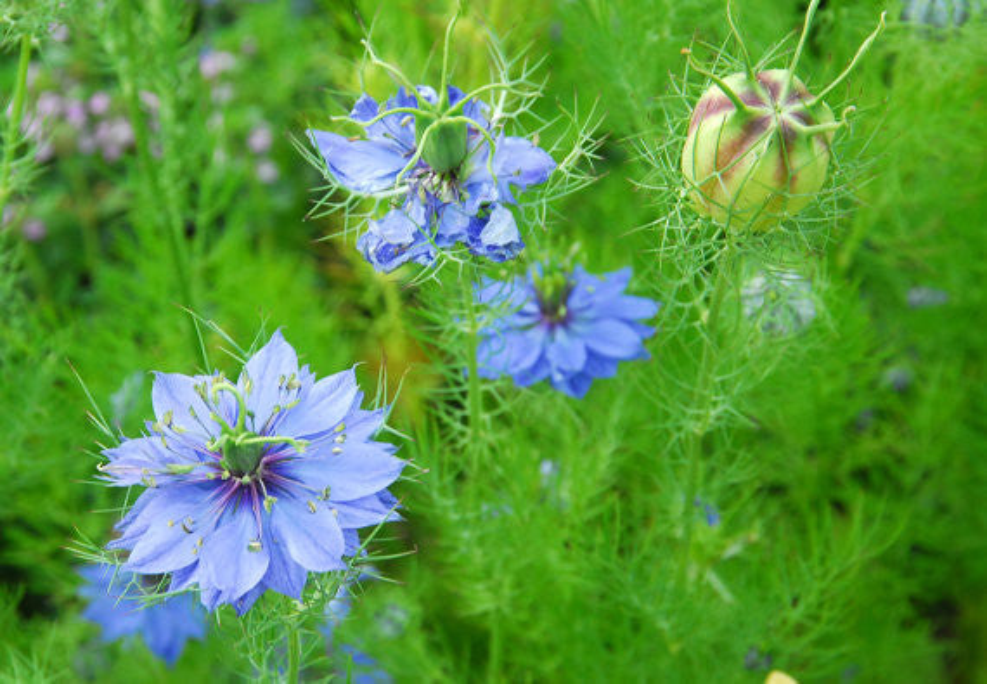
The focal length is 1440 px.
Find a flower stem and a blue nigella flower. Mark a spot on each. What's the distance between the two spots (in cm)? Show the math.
Flower stem: at (705, 400), depth ~ 25.9 cm
Blue nigella flower: at (251, 478), depth ~ 20.3 cm
Offset in the image plane ~ 7.3 cm
Depth offset = 25.9 - 20.3 = 5.6 cm
Straight-line distance = sqrt(offset in the image plane**2 + depth offset**2) = sqrt(7.3**2 + 5.6**2) = 9.2 cm
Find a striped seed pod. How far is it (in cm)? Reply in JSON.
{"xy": [757, 149], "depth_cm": 20.0}
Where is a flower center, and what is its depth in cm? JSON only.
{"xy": [243, 440], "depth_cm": 19.4}
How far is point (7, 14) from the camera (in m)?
0.262
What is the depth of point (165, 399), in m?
0.205
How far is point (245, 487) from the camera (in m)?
0.205
